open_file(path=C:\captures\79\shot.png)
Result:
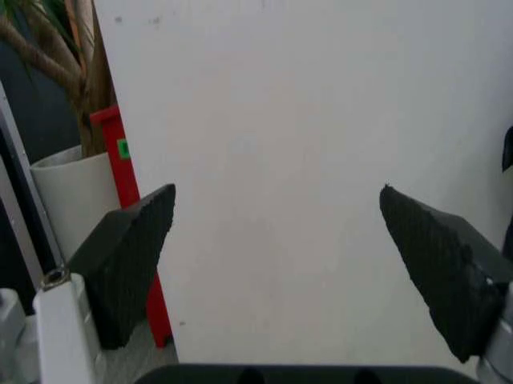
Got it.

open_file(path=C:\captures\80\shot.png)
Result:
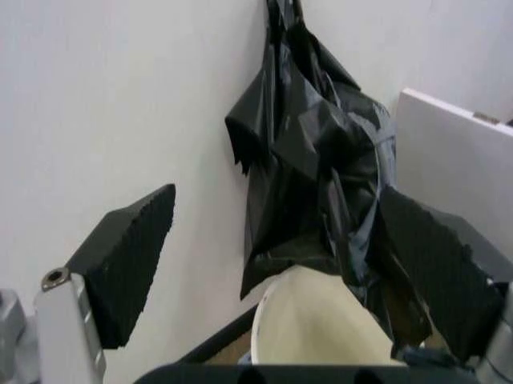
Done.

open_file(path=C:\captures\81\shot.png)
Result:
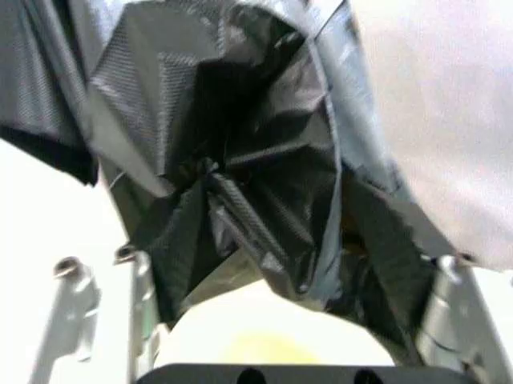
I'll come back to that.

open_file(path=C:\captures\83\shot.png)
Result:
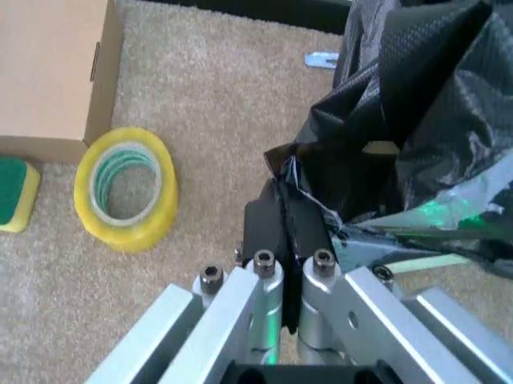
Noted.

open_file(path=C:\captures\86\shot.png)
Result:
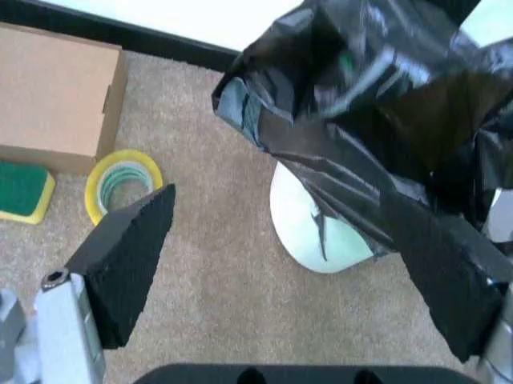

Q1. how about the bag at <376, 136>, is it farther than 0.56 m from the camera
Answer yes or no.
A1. no

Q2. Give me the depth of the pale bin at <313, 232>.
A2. around 0.396 m

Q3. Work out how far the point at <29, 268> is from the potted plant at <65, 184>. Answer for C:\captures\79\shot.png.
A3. around 0.205 m

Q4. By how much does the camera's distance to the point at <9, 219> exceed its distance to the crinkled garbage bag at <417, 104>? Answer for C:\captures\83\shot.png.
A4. around 0.199 m

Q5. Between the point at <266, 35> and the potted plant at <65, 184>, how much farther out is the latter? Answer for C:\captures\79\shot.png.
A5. around 0.325 m

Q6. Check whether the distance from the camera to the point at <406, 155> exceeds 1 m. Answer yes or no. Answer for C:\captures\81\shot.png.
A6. no

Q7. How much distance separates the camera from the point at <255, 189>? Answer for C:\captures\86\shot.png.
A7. around 0.529 m

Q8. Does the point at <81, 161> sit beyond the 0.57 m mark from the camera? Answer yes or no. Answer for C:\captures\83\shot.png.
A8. no

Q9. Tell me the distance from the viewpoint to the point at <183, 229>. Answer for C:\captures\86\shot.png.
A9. around 0.468 m

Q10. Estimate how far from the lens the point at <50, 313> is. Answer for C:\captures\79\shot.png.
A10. around 0.063 m

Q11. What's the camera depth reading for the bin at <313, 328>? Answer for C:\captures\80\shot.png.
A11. around 0.541 m

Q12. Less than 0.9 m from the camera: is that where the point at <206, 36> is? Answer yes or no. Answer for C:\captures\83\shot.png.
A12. yes

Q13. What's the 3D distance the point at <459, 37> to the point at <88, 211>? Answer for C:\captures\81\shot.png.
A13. around 0.528 m

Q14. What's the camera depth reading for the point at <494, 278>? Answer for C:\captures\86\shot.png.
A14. around 0.071 m

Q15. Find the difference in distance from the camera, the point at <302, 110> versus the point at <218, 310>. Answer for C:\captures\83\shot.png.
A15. around 0.368 m

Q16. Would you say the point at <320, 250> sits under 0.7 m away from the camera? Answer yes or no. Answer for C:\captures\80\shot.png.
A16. yes

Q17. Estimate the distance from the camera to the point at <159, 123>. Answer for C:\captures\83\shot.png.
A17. around 0.394 m

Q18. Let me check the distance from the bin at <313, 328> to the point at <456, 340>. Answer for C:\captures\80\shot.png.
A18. around 0.494 m

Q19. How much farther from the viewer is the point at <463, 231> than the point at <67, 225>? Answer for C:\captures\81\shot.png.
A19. around 0.211 m

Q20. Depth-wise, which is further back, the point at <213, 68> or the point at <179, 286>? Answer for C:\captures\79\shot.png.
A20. the point at <179, 286>

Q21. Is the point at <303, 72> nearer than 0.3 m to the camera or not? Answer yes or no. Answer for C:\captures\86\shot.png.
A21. yes

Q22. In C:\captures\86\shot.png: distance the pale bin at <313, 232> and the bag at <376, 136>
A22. around 0.187 m

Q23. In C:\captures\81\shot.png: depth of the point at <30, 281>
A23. around 0.288 m

